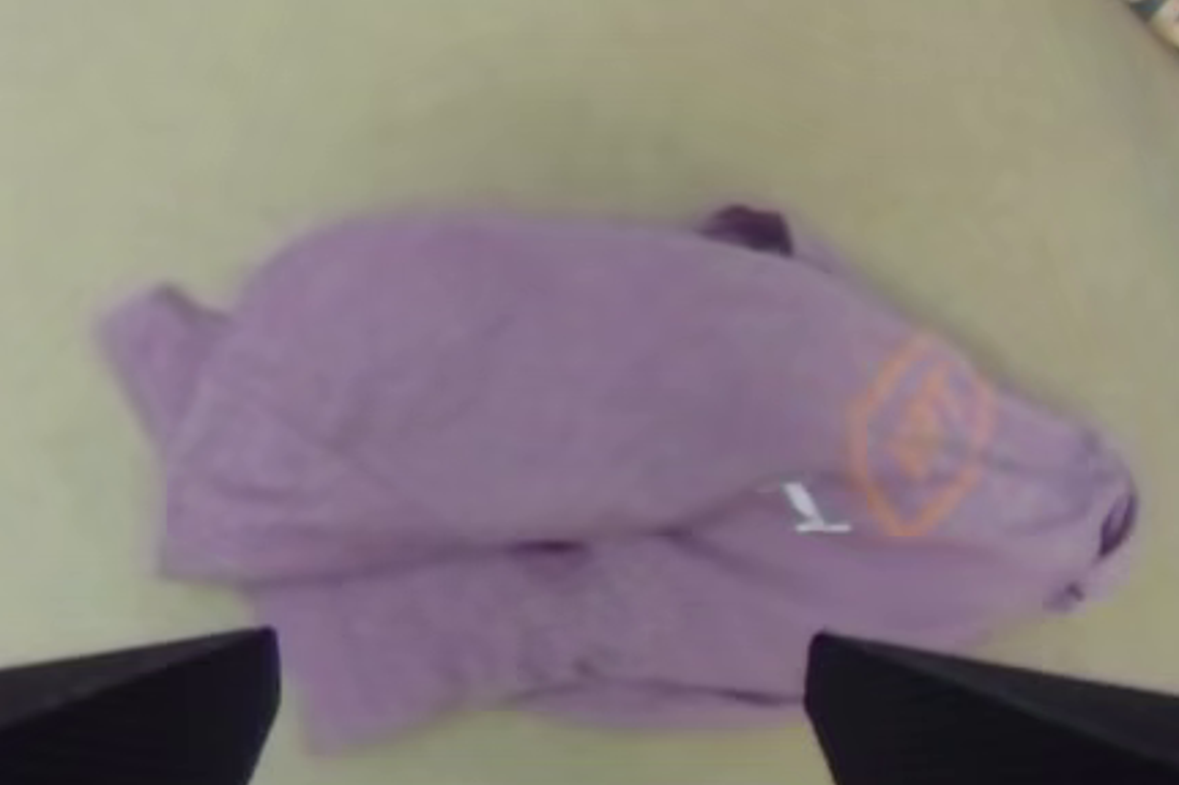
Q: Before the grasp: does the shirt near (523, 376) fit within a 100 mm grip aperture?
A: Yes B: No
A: B: No
